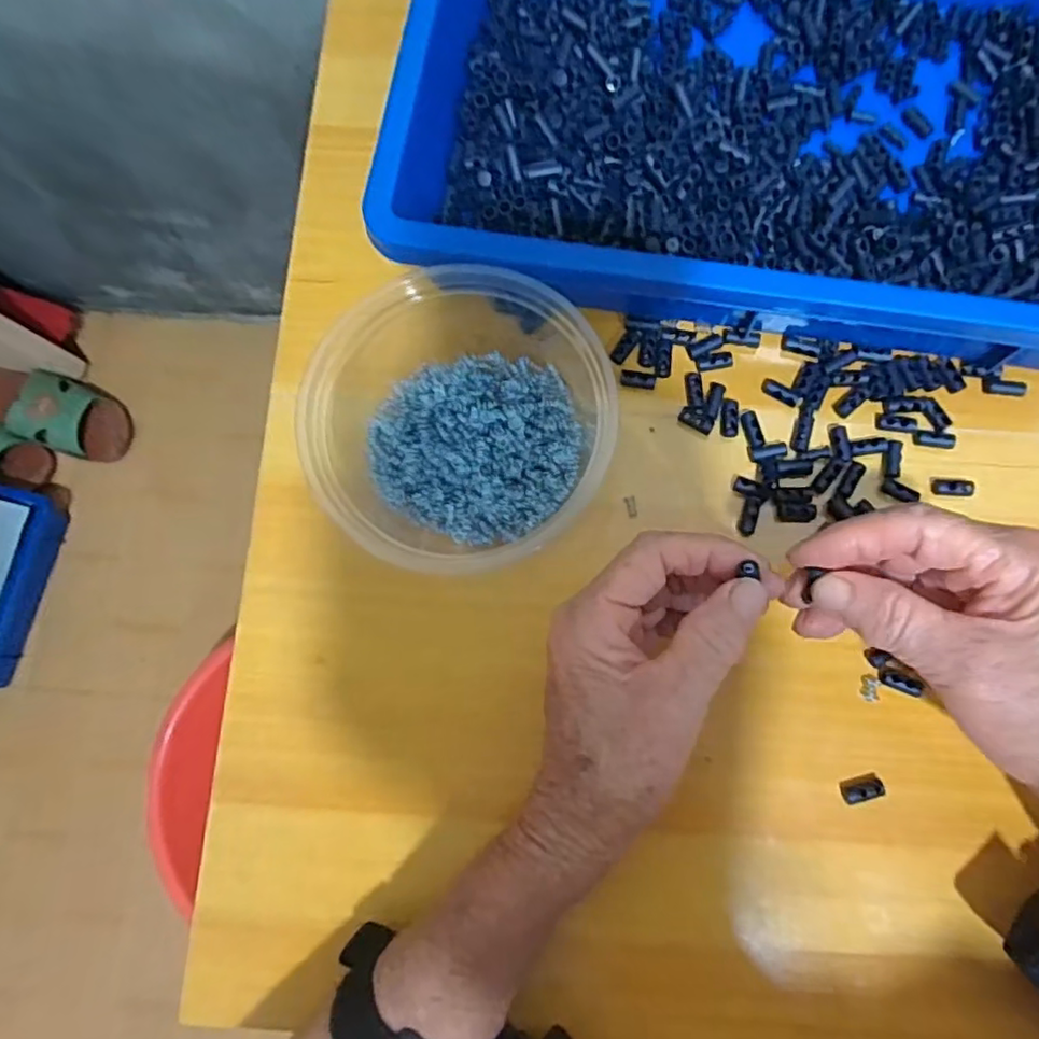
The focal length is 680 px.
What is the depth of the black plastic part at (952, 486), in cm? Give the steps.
Endpoints: (930, 486), (975, 488)
True size ≈ 2.3 cm
Size in the image = √((975 - 930)² + (488 - 486)²) = 45 px
Depth = focal length · true size / size in the image = 680 · 2.3 / 45 = 34.8 cm
